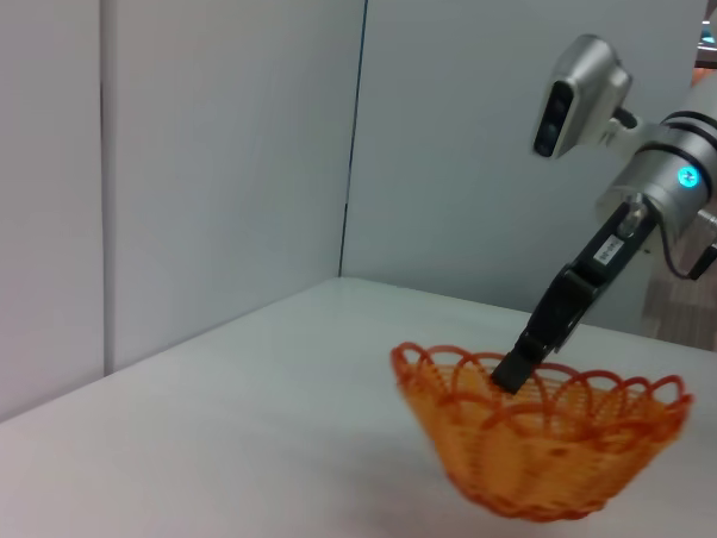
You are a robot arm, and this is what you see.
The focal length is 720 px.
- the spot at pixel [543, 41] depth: 78.1 centimetres
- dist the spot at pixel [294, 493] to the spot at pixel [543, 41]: 56.7 centimetres
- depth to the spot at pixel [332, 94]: 79.8 centimetres
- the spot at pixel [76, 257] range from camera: 50.5 centimetres
